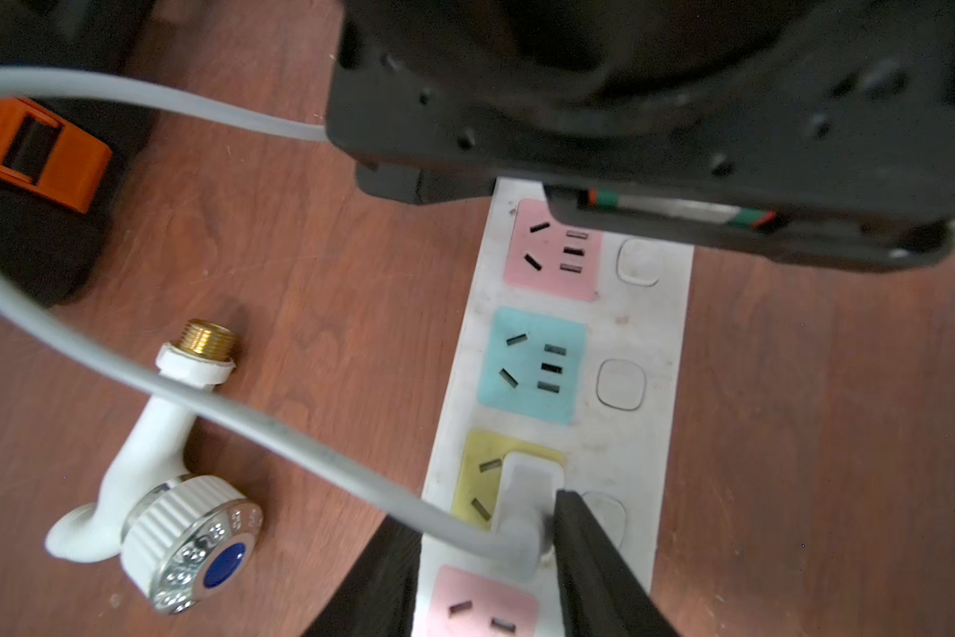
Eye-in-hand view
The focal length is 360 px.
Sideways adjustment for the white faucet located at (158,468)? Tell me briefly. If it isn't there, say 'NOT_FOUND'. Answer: From here, 0.140 m to the left.
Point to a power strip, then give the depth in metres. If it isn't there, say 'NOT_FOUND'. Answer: (633,332), 0.124 m
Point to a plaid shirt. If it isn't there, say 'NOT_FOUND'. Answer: NOT_FOUND
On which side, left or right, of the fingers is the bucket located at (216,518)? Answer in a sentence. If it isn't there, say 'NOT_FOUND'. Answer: NOT_FOUND
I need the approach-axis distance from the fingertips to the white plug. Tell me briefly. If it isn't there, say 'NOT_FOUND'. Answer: 0.012 m ahead.
